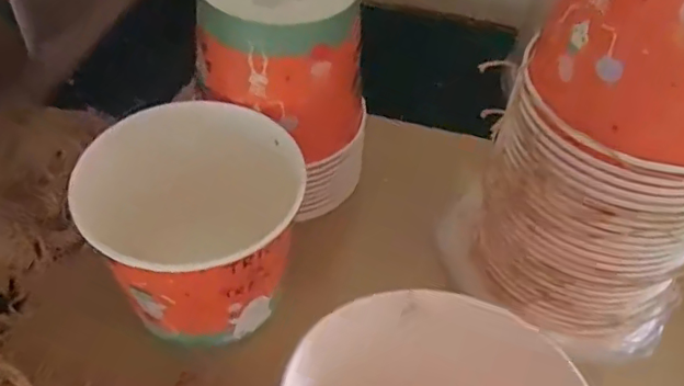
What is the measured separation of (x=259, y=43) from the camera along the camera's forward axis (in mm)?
463

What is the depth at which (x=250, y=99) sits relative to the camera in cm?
48.8

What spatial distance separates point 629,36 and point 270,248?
0.861 ft

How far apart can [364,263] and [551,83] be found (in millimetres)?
300

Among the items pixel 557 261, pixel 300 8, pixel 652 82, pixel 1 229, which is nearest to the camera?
pixel 652 82

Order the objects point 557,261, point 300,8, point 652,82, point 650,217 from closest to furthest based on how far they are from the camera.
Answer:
1. point 652,82
2. point 650,217
3. point 557,261
4. point 300,8

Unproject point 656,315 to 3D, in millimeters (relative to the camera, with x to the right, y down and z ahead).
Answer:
(258, 100, 509)

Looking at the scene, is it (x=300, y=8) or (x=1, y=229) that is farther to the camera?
(x=1, y=229)

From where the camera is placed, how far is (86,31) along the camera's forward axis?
31.50 inches

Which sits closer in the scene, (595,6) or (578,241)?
(595,6)

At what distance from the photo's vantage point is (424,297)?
0.386m

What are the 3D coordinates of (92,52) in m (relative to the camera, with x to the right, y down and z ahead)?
(-0.322, -0.182, 0.802)

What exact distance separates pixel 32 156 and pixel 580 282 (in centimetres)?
48.5

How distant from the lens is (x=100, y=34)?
804 mm

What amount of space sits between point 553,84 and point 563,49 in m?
0.023

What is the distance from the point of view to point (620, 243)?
0.412m

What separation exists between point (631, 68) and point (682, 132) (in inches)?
1.89

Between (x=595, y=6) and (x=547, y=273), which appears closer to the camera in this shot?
(x=595, y=6)

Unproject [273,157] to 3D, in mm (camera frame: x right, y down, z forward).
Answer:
(-54, -28, 485)

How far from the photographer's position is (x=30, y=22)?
2.598 feet

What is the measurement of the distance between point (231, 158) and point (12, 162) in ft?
0.760

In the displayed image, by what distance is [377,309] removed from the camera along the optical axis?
0.376 metres

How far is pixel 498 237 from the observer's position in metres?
0.480
